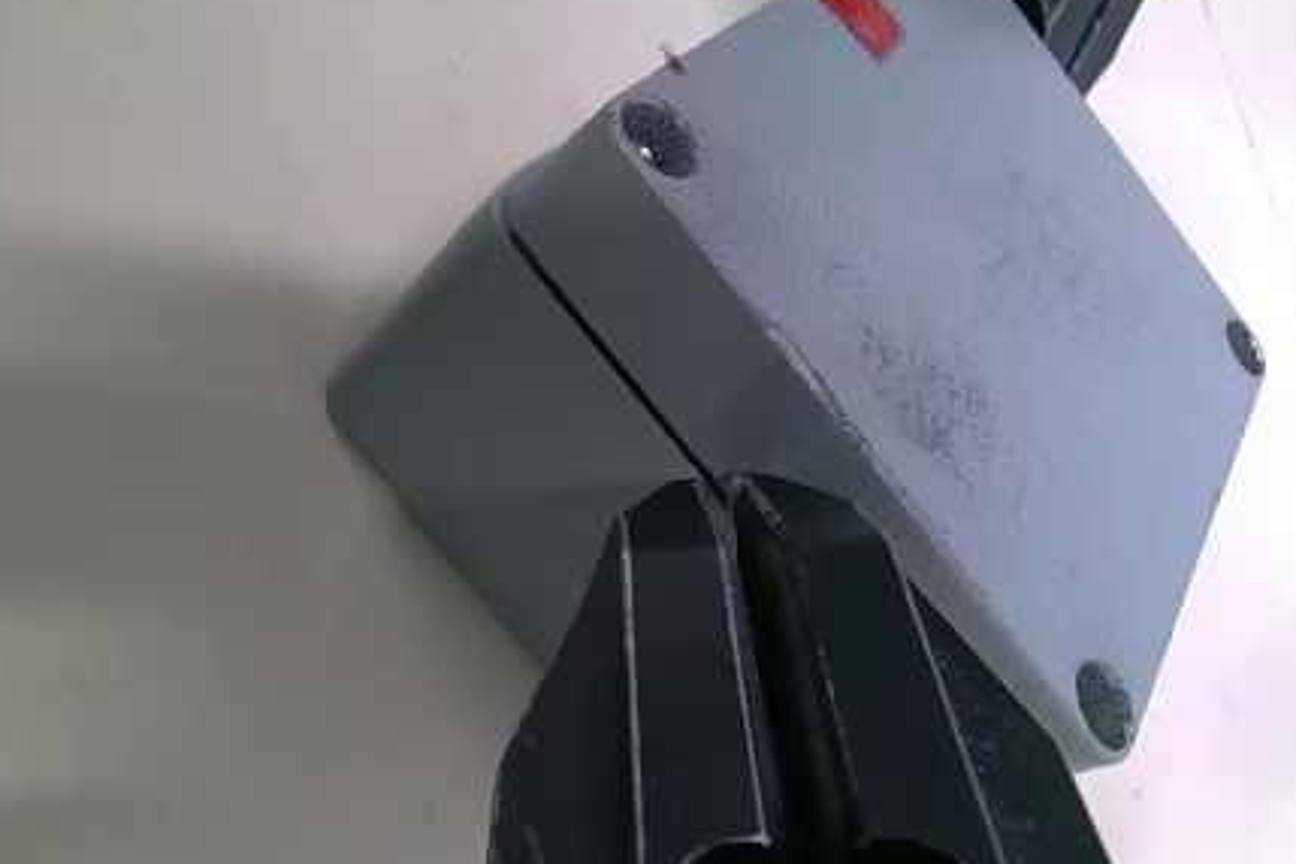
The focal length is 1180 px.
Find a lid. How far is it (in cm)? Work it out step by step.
Pixel: (956, 303)
Edges: (708, 47), (1168, 638)
Apparent span = sqrt((1168 - 708)^2 + (638 - 47)^2) = 749 px
Real span ≈ 7.0 cm
Distance = focal length * real span / apparent span = 1180 * 7.0 / 749 = 11.0 cm
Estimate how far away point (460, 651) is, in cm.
12.6
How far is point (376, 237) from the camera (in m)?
0.137
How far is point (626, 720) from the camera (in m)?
0.067
